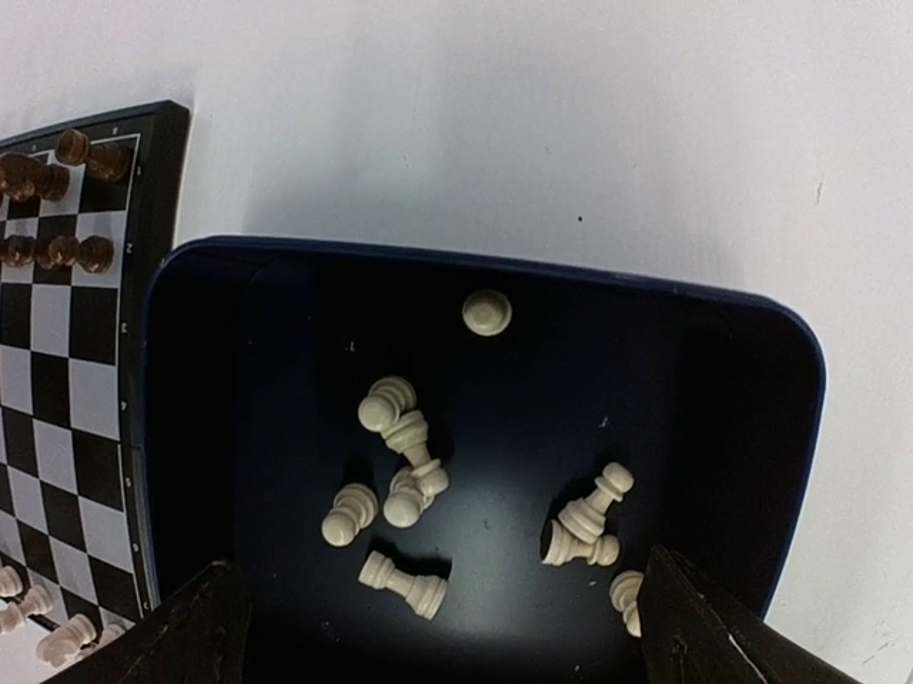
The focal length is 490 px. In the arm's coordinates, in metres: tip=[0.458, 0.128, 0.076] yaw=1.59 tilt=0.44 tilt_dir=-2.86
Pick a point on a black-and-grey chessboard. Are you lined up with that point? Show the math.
Black-and-grey chessboard: pixel (72, 321)
Where the gripper would land: (469, 481)
Offset right in the image: about -0.169 m
Offset up in the image: about 0.061 m
Image right, in the arm's axes = (cos(yaw), sin(yaw)) = (cos(1.59), sin(1.59)) = (-0.019, 1.000)
Image up, in the arm's axes = (-sin(yaw), cos(yaw)) = (-1.000, -0.019)
Move = offset right * image right + offset up * image up = -0.169 * (-0.019, 1.000) + 0.061 * (-1.000, -0.019) = (-0.058, -0.170) m
Goal = tip + move = (0.458, 0.128) + (-0.058, -0.170) = (0.400, -0.042) m
Distance to move = sqrt((-0.058)^2 + (-0.170)^2) = 0.180 m
Lined up (within 0.02 m)? 0.180 >= 0.02, so no
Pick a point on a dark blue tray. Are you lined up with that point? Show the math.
Dark blue tray: pixel (686, 384)
Where the gripper would land: (469, 481)
Offset right in the image: about 0.077 m
Offset up in the image: about 0.035 m
Image right, in the arm's axes = (cos(yaw), sin(yaw)) = (cos(1.59), sin(1.59)) = (-0.019, 1.000)
Image up, in the arm's axes = (-sin(yaw), cos(yaw)) = (-1.000, -0.019)
Move = offset right * image right + offset up * image up = 0.077 * (-0.019, 1.000) + 0.035 * (-1.000, -0.019) = (-0.036, 0.076) m
Goal = tip + move = (0.458, 0.128) + (-0.036, 0.076) = (0.422, 0.204) m
Distance to move = sqrt((-0.036)^2 + 0.076^2) = 0.084 m
Lined up (within 0.02 m)? 0.084 >= 0.02, so no
